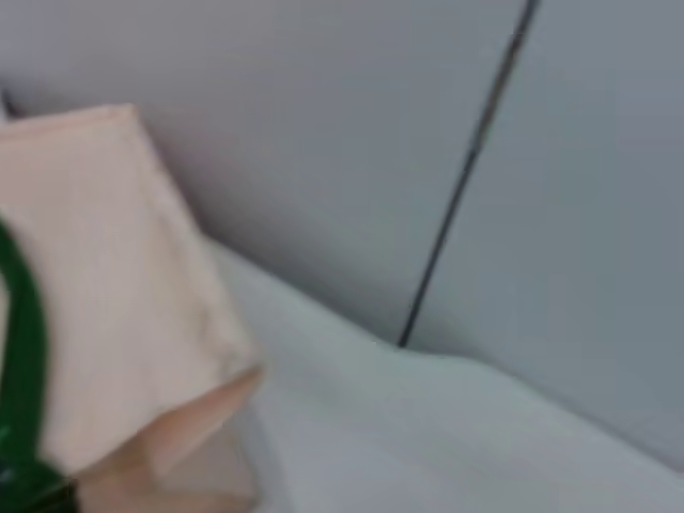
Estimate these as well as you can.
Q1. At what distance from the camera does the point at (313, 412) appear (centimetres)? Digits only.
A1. 30.4

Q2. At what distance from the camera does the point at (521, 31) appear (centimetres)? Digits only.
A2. 24.1

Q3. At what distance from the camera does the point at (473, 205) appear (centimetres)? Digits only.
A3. 29.6

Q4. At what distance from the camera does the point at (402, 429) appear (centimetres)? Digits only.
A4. 30.4

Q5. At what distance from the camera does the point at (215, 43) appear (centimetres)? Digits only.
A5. 33.7

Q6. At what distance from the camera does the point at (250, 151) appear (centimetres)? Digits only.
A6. 36.5

